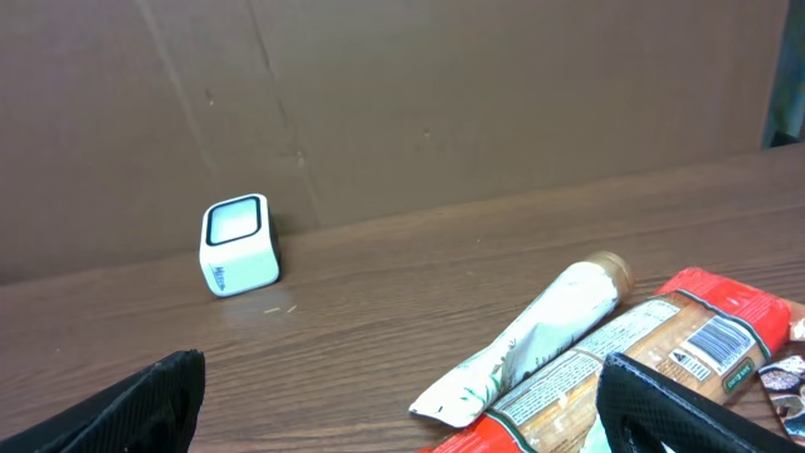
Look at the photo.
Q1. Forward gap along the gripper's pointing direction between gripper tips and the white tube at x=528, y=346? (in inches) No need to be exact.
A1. 6 inches.

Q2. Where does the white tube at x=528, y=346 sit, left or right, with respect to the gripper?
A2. Right.

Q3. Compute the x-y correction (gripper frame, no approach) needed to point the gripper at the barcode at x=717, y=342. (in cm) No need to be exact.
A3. 21 centimeters right, 11 centimeters down.

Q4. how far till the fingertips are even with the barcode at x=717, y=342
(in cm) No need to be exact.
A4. 14 centimeters.

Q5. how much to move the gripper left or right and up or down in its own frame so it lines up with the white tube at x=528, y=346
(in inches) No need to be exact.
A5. 4 inches right, 5 inches down.

